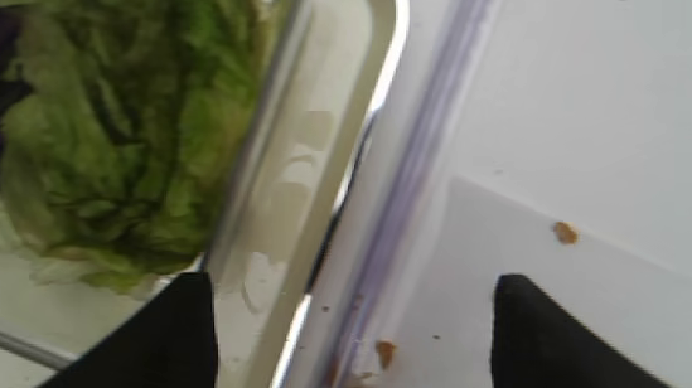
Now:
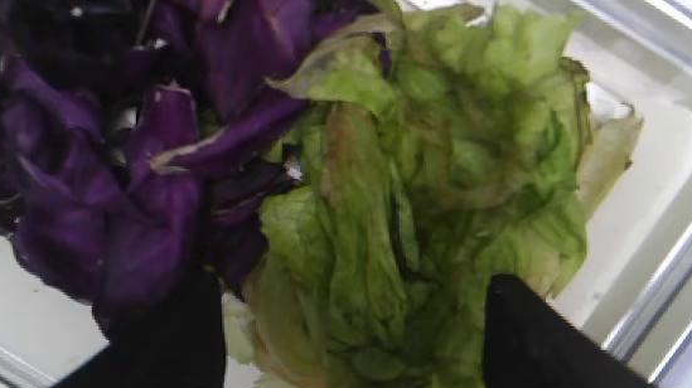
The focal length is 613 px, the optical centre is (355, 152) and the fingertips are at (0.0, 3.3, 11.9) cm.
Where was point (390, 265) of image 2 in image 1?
[96, 131]
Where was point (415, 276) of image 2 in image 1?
[128, 141]
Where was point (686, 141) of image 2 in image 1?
[356, 13]
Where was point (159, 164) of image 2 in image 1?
out of view
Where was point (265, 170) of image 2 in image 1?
[8, 91]
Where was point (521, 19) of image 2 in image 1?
out of view
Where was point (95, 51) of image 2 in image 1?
out of view
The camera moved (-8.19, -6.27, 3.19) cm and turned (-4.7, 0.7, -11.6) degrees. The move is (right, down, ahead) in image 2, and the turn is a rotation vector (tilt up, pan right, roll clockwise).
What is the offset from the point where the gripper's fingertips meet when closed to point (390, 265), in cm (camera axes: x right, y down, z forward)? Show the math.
In image 1: (96, 131)
Lens distortion: small
With the camera's turn undone = (96, 131) rotated by (4.7, -0.7, 11.6) degrees = (99, 27)
Shift in x = 99 − 390 = -291 px
Pixels from centre = 99 − 355 = -256 px
Depth = (focal length × move right − pixels from centre × move ahead) ÷ shift = (613 × (-8.19) − (-256) × 3.19) ÷ (-291) = (-5020.47 − (-816.64)) ÷ (-291) = -4203.83 ÷ (-291) = 14.4 cm
Right of the camera = (x − centre x) × depth ÷ focal length = (390 − 355) × 14.4 ÷ 613 = 0.8 cm
Down from the camera = (y − centre y) × depth ÷ focal length = (265 − 152) × 14.4 ÷ 613 = 2.7 cm
From the fingertips = (right, down, depth) − fingertips = (0.8, 2.7, 14.4) − (0.0, 3.3, 11.9) = (0.8, -0.6, 2.5) cm
Between the fingers? no
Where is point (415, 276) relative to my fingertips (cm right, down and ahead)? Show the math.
In image 1: (128, 141)
Lens distortion: small
With the camera's turn undone = (128, 141) rotated by (4.7, -0.7, 11.6) degrees = (130, 44)
Shift in x = 130 − 415 = -285 px
Pixels from centre = 130 − 355 = -225 px
Depth = (focal length × move right − pixels from centre × move ahead) ÷ shift = (613 × (-8.19) − (-225) × 3.19) ÷ (-285) = (-5020.47 − (-717.75)) ÷ (-285) = -4302.72 ÷ (-285) = 15.1 cm
Right of the camera = (x − centre x) × depth ÷ focal length = (415 − 355) × 15.1 ÷ 613 = 1.5 cm
Down from the camera = (y − centre y) × depth ÷ focal length = (276 − 152) × 15.1 ÷ 613 = 3.1 cm
From the fingertips = (right, down, depth) − fingertips = (1.5, 3.1, 15.1) − (0.0, 3.3, 11.9) = (1.5, -0.2, 3.2) cm
Between the fingers? no
